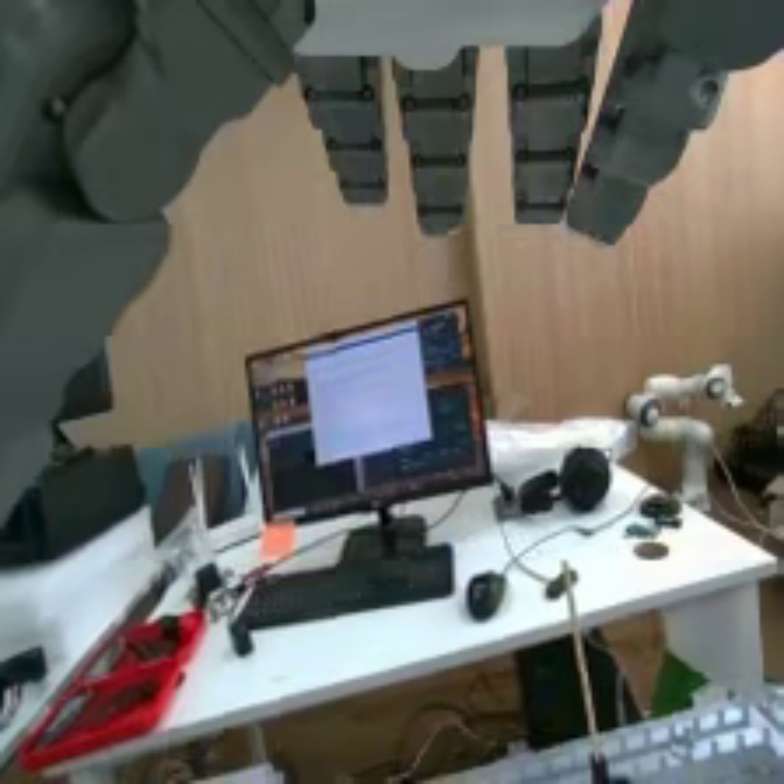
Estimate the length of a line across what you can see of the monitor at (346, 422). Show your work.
Physical size ≈ 53.0 cm
Opposite edges: (257, 435), (482, 403)
Size in the image = √((482 - 257)² + (435 - 403)²) = 227 px
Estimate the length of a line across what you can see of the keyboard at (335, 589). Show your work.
Physical size ≈ 43.7 cm
Opposite edges: (244, 606), (454, 569)
Size in the image = √((454 - 244)² + (606 - 569)²) = 213 px
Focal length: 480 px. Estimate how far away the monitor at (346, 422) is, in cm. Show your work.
Distance = focal length × physical size / size in the image = 480 × 53.0 / 227 = 112.1 cm
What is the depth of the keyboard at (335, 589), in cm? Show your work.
Distance = focal length × physical size / size in the image = 480 × 43.7 / 213 = 98.5 cm
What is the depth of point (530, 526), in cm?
105.0
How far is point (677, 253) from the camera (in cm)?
258.4
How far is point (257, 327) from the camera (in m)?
2.634
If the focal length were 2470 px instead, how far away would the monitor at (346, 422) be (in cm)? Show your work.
Distance = focal length × physical size / size in the image = 2470 × 53.0 / 227 = 576.7 cm
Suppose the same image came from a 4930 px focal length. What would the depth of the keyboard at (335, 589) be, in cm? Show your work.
Distance = focal length × physical size / size in the image = 4930 × 43.7 / 213 = 1011.5 cm
